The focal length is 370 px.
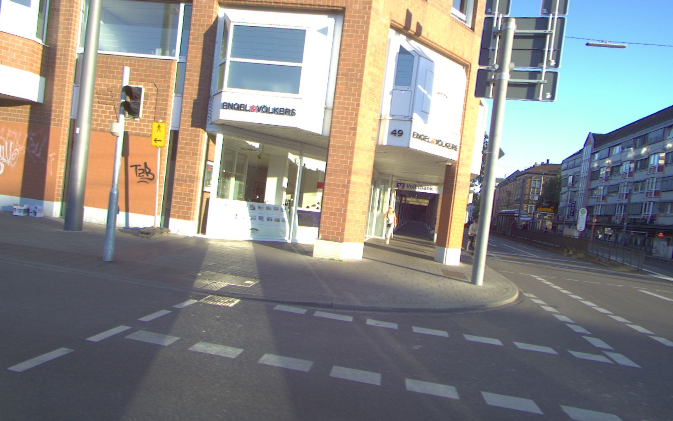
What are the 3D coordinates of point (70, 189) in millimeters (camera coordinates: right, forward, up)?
(-6727, 9497, 512)

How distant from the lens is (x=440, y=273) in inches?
386

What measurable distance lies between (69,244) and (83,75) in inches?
169

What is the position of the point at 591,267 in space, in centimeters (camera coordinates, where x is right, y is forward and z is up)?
(1282, 1827, -273)

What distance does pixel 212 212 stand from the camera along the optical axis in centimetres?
1073

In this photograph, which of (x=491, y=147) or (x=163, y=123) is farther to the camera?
(x=163, y=123)

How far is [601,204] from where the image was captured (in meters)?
59.4

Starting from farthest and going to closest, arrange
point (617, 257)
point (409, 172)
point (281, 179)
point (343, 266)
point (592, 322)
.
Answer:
point (617, 257), point (409, 172), point (281, 179), point (343, 266), point (592, 322)

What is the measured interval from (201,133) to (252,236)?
3.29 m

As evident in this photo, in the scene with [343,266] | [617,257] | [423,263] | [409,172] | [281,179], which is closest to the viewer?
[343,266]

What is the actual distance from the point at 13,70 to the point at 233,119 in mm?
6523

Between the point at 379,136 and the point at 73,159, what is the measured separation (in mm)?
8009

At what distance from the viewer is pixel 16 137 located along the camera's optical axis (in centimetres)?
1142

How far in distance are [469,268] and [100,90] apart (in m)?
12.6

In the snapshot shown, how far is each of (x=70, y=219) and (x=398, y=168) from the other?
11446 mm

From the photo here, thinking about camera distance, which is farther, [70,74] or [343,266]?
[70,74]

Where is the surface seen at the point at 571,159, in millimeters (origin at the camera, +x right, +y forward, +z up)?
(47316, 73399, 9774)

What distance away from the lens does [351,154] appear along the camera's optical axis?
32.6 ft

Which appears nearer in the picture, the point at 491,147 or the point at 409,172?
the point at 491,147

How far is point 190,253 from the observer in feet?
27.4

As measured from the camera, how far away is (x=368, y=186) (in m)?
10.3

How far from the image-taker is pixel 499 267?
14.3m

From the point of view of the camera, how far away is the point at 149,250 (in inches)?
322
